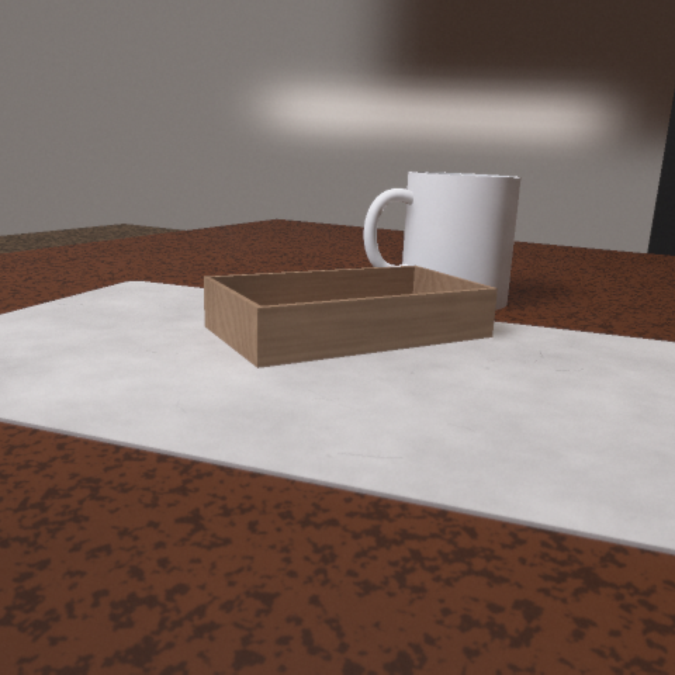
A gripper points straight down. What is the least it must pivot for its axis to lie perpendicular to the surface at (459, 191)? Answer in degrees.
90°
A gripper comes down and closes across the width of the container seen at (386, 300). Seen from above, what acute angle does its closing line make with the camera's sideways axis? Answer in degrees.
61°
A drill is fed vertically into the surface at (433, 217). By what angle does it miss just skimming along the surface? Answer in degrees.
0°
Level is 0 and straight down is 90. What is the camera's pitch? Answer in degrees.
16°
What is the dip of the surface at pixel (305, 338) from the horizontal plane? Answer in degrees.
90°
